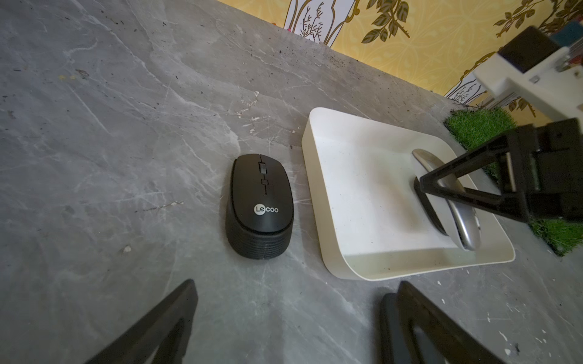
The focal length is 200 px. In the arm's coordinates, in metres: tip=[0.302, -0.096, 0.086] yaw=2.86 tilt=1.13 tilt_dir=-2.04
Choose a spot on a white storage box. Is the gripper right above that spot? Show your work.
White storage box: pixel (381, 240)
Spot straight below the gripper: (253, 308)
Gap right in the picture ≈ 0.145 m
Gap up in the picture ≈ 0.068 m
Picture right, in the arm's axes = (cos(yaw), sin(yaw)) = (cos(2.86), sin(2.86)) = (-0.961, 0.278)
Picture up, in the arm's axes = (-sin(yaw), cos(yaw)) = (-0.278, -0.961)
Move = gap right * picture right + gap up * picture up = 0.145 * (-0.961, 0.278) + 0.068 * (-0.278, -0.961) = (-0.158, -0.025) m
Target = tip + move = (0.302, -0.096) + (-0.158, -0.025) = (0.144, -0.121) m
Distance to move = sqrt((-0.158)^2 + (-0.025)^2) = 0.160 m
Lined up (within 0.02 m)? 0.160 >= 0.02, so no
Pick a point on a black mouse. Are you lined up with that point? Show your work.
Black mouse: pixel (260, 206)
Spot straight below the gripper: (253, 308)
Gap right in the picture ≈ -0.009 m, after correcting for the viewing angle (in raw pixels, the point is right of the landing spot)
Gap up in the picture ≈ 0.064 m
Picture right, in the arm's axes = (cos(yaw), sin(yaw)) = (cos(2.86), sin(2.86)) = (-0.961, 0.278)
Picture up, in the arm's axes = (-sin(yaw), cos(yaw)) = (-0.278, -0.961)
Move = gap right * picture right + gap up * picture up = -0.009 * (-0.961, 0.278) + 0.064 * (-0.278, -0.961) = (-0.009, -0.064) m
Target = tip + move = (0.302, -0.096) + (-0.009, -0.064) = (0.293, -0.160) m
Distance to move = sqrt((-0.009)^2 + (-0.064)^2) = 0.065 m
Lined up (within 0.02 m)? 0.065 >= 0.02, so no
